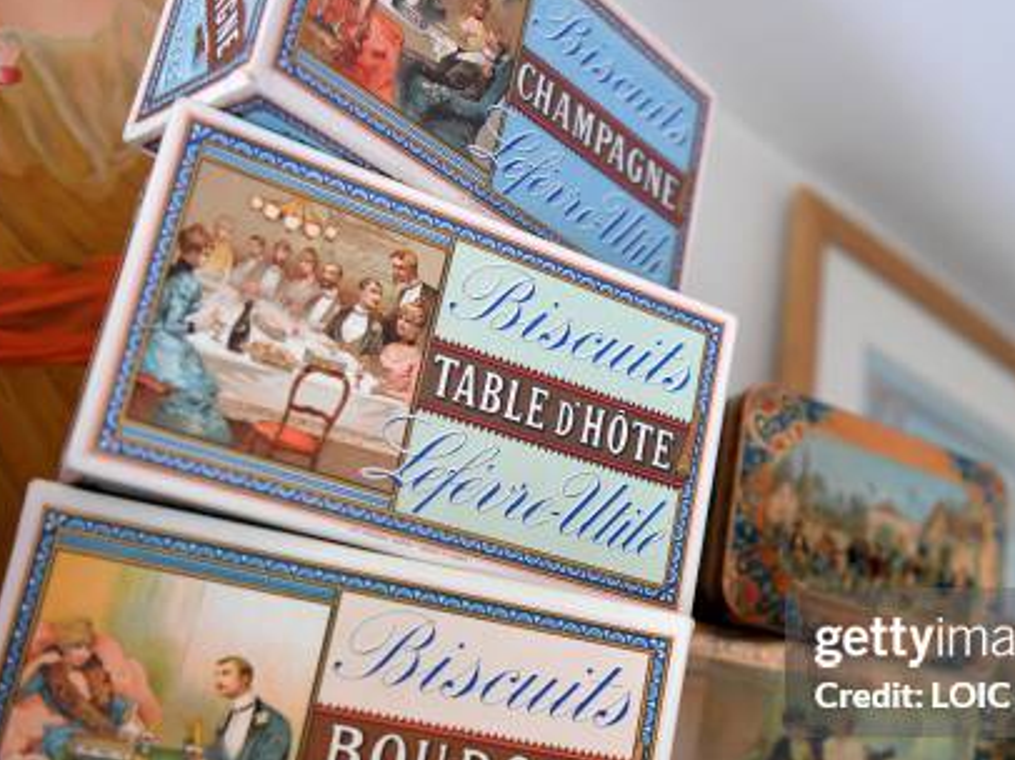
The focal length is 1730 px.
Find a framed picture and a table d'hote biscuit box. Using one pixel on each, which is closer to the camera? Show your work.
Framed picture: pixel (961, 396), depth: about 114.4 cm
Table d'hote biscuit box: pixel (398, 373), depth: about 57.0 cm
Comparison: 57.0 < 114.4
Answer: table d'hote biscuit box
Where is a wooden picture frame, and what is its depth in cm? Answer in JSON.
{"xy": [953, 318], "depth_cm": 114.4}
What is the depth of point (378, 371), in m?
0.567
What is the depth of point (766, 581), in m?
0.710
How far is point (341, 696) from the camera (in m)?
0.550
